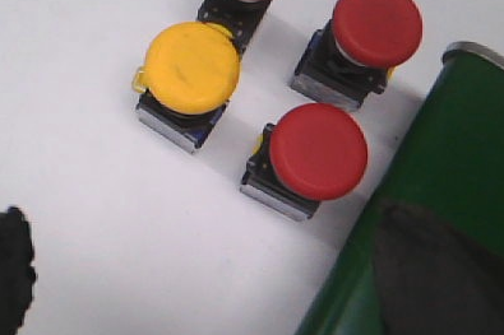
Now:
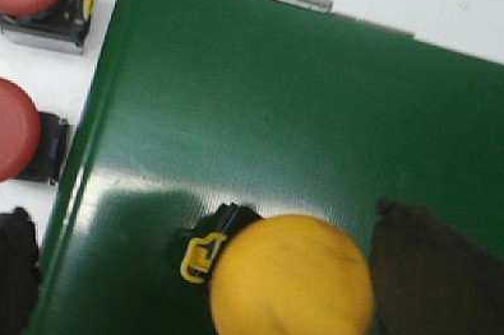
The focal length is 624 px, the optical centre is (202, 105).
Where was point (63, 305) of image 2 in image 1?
[356, 325]
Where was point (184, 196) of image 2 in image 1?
hidden
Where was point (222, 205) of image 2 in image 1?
out of view
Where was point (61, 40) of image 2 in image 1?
[350, 96]
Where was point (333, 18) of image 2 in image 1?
out of view
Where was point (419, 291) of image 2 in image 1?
on the gripper
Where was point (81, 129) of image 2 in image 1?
[393, 177]
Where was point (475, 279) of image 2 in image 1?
on the gripper
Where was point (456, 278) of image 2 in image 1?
on the gripper
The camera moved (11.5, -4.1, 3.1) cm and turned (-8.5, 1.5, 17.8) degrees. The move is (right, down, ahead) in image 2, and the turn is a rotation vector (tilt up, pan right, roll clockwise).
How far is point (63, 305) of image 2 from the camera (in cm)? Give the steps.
Match in image 1: (356, 325)
Lens distortion: small
Without the rotation = (356, 325) rotated by (8.5, -1.5, -17.8) degrees = (378, 174)
Shift in x = 378 - 63 = 315 px
Pixels from centre = 378 - 202 = 176 px
Depth = (focal length · move right - pixels from centre · move ahead) / shift = (624 · 11.5 - 176 · 3.1) / 315 = (7176 - 545.6) / 315 = 6630.4 / 315 = 21.0 cm
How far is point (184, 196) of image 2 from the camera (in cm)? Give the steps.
Match in image 1: hidden, so can't triangulate
Estimated depth ≈ 22.2 cm
